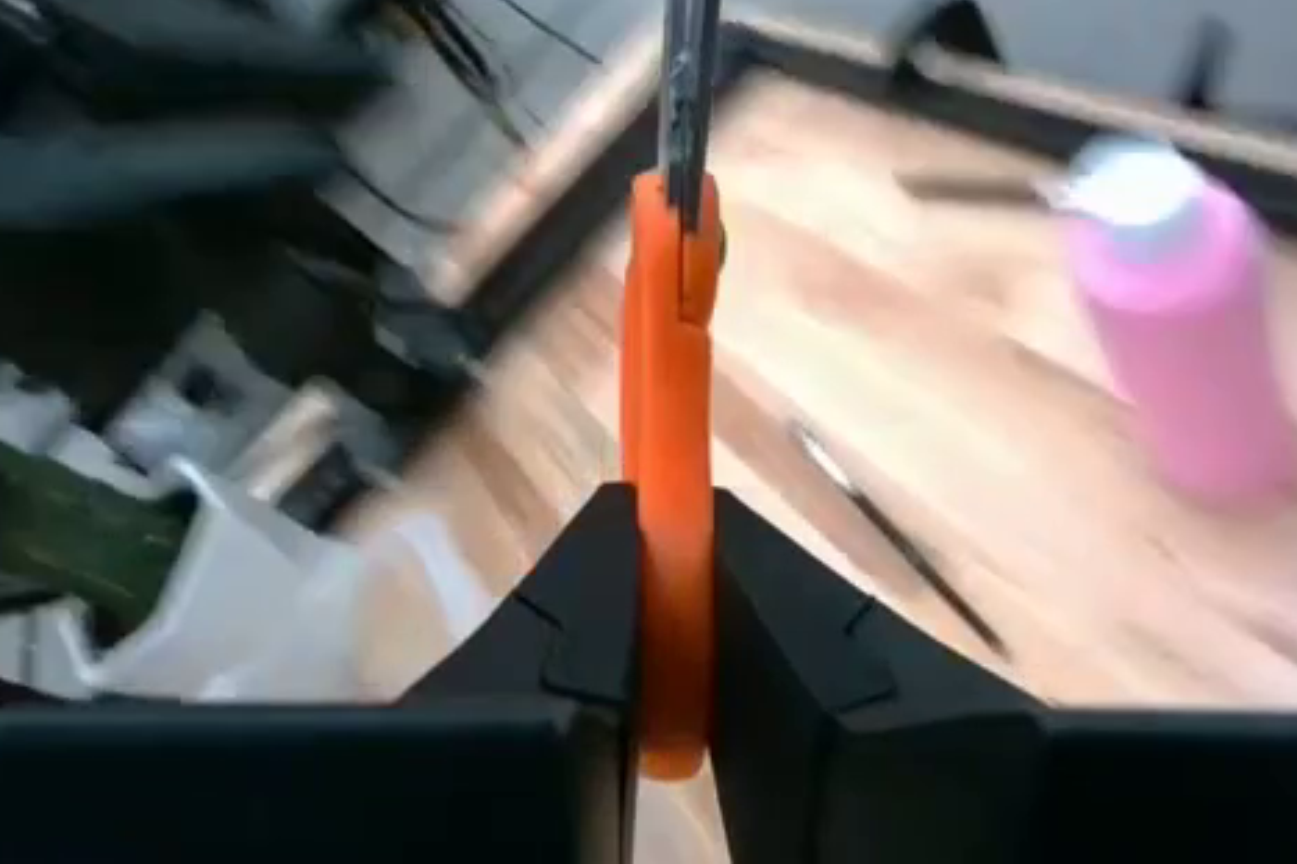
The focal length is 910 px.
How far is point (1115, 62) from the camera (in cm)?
160.7
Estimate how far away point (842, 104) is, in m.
0.603
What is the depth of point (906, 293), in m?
0.488
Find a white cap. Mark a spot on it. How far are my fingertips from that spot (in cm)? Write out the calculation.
Where the fingertips would meet: at (668, 521), depth ≈ 10.9 cm
White cap: at (1137, 184), depth ≈ 25.2 cm
Ahead = object depth - fingertip depth = 25.2 - 10.9 = 14.3 cm
Right of the fingertips ≈ 14.6 cm
Down from the fingertips ≈ -7.0 cm
Total distance = sqrt(ahead^2 + right^2 + down^2) = sqrt(14.3^2 + 14.6^2 + (-7.0)^2) = 21.6 cm
